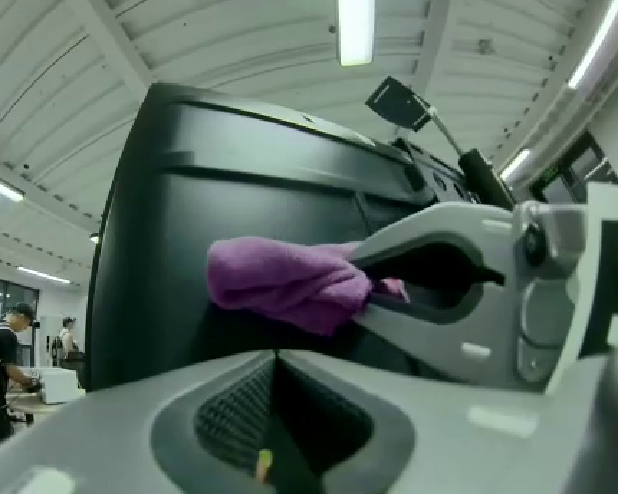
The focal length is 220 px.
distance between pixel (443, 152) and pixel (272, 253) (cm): 333.0
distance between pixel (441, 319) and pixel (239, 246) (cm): 12.1
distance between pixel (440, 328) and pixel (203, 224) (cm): 18.0
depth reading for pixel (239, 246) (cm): 13.3
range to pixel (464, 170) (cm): 36.0
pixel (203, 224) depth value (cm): 16.9
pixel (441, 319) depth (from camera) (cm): 10.1
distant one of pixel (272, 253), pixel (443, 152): pixel (443, 152)
